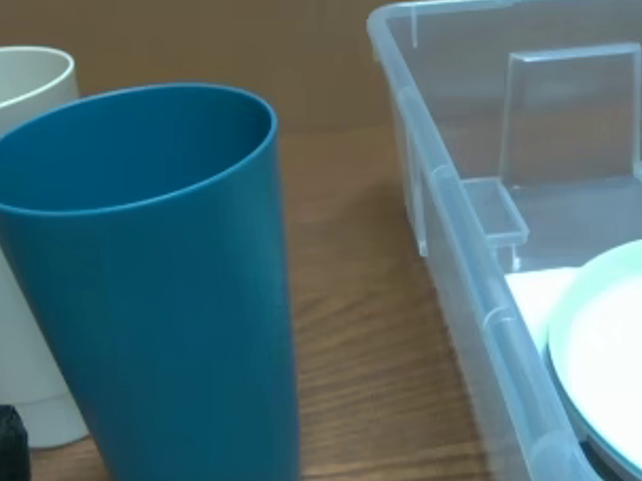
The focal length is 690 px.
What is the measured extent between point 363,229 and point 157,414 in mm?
270

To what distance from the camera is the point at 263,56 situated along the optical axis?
58.7cm

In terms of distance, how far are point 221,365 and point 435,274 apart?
208 millimetres

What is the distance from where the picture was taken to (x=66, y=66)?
0.937 feet

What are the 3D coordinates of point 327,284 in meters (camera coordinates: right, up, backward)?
(0.005, -0.026, -0.421)

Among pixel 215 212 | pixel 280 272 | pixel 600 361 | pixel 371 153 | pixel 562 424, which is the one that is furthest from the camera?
pixel 371 153

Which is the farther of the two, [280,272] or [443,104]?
[443,104]

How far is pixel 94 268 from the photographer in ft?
0.60

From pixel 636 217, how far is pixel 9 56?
0.37 m

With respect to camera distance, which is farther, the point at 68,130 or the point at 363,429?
the point at 363,429

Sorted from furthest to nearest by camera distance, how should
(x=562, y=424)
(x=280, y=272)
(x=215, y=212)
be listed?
(x=280, y=272)
(x=215, y=212)
(x=562, y=424)

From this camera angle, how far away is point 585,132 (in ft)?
1.53

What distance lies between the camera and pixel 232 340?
0.21m

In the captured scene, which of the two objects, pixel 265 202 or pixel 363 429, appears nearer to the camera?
pixel 265 202

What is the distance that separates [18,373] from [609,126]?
0.39 m

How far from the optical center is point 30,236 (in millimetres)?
181

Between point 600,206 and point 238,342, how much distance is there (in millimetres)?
329

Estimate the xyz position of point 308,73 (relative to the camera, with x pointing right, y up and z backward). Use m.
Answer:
(-0.010, 0.146, -0.597)

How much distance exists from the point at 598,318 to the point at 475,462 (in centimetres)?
8.9

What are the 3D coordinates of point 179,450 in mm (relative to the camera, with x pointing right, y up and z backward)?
(-45, -67, -228)

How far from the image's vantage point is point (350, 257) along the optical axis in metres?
0.44

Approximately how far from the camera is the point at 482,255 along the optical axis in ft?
0.67

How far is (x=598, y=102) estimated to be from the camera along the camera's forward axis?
45.7cm
